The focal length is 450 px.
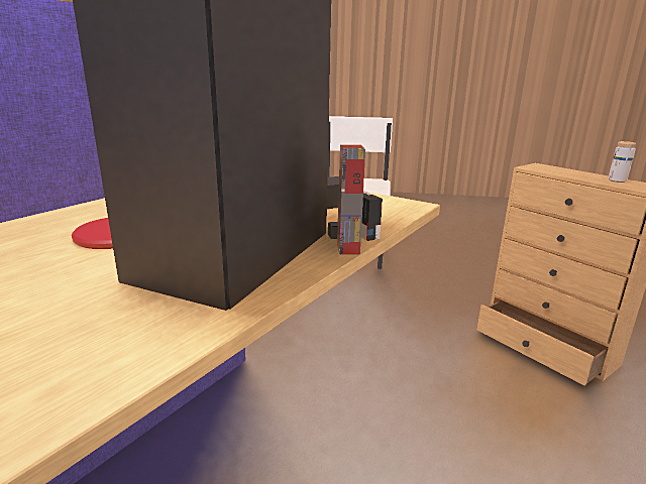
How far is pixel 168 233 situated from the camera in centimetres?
66.7

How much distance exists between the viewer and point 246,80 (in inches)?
24.39

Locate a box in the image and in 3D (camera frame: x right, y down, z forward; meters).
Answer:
(350, 198), at (0.050, -0.081, 0.837)

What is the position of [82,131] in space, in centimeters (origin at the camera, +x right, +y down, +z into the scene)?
(-60.2, -27.6, 112.3)

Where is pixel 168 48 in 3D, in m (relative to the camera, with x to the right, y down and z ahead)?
(-0.194, -0.241, 0.563)

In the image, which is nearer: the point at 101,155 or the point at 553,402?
the point at 101,155

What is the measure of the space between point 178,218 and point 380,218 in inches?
17.25

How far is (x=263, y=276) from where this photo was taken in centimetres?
75.6

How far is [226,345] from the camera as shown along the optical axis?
0.600 m

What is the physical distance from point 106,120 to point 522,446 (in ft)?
5.056

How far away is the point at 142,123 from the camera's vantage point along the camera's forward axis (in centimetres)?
61.8

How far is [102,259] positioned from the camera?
0.835 m

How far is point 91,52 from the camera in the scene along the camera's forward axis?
0.613 m

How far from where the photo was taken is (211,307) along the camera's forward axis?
68.1 centimetres

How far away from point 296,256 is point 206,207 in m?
0.275

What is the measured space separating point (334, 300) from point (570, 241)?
3.700ft

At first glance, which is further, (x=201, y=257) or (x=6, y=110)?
(x=6, y=110)

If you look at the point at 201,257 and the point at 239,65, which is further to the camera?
the point at 201,257
